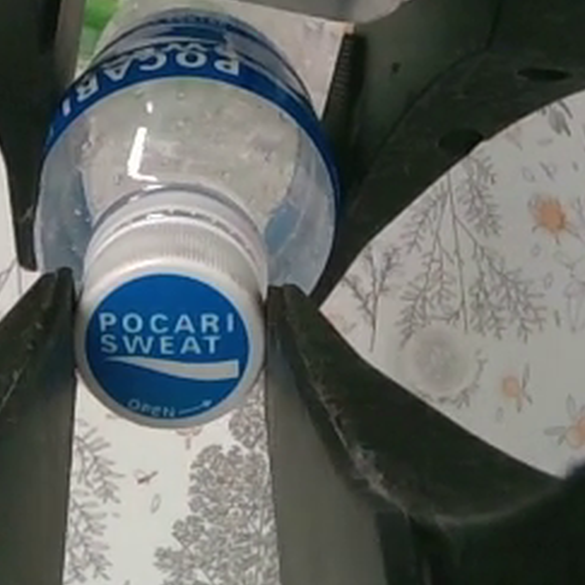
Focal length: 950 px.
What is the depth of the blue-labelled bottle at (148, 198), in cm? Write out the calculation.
Actual size ≈ 5.4 cm
Edge pixels: (50, 139), (291, 284)
Size in the image = √((291 - 50)² + (284 - 139)²) = 281 px
Distance from the camera = focal length × actual size / size in the image = 950 × 5.4 / 281 = 18.3 cm
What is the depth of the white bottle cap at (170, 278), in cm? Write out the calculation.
Actual size ≈ 3.6 cm
Edge pixels: (166, 424), (174, 191)
Size in the image = √((174 - 166)² + (424 - 191)²) = 233 px
Distance from the camera = focal length × actual size / size in the image = 950 × 3.6 / 233 = 14.7 cm
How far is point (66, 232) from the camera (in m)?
0.180
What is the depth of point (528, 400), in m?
0.443
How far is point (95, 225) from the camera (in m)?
0.173
